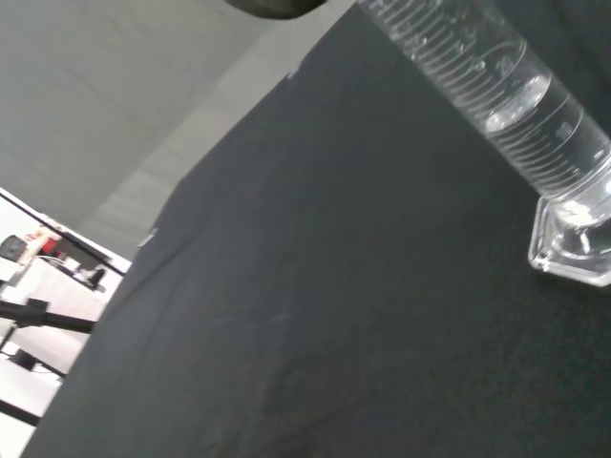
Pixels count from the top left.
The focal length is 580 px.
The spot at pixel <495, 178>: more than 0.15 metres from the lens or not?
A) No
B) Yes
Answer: B
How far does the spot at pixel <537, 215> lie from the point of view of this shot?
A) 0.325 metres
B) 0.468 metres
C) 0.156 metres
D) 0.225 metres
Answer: D
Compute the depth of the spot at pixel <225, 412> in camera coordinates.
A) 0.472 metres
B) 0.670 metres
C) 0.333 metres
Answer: C
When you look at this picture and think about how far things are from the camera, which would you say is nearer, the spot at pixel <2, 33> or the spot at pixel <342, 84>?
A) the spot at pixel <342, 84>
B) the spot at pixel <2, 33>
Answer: A
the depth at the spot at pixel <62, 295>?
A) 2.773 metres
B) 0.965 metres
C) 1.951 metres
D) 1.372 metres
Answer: A
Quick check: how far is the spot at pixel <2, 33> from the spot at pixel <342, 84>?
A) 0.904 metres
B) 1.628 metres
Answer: B
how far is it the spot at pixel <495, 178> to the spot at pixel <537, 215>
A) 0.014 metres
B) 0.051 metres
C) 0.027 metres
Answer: B
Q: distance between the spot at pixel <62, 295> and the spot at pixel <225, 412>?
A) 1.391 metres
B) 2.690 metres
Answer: B
